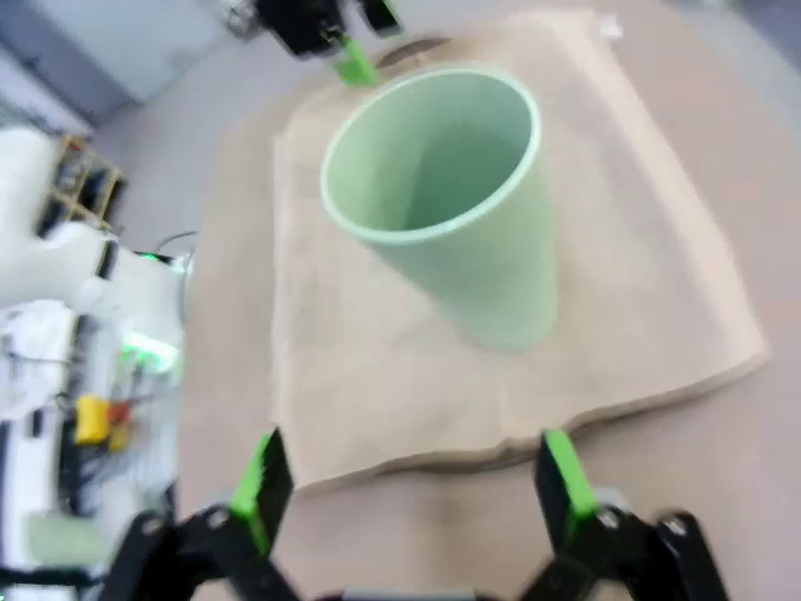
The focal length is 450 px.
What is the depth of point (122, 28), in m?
2.62
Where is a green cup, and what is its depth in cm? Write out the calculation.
Location: (488, 277)
Endpoints: (405, 276), (539, 115)
Size in the image = √((539 − 405)² + (276 − 115)²) = 209 px
Real size ≈ 7.8 cm
Depth = focal length × real size ÷ size in the image = 450 × 7.8 ÷ 209 = 16.8 cm
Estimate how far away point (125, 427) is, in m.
0.62
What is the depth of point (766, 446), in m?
0.19
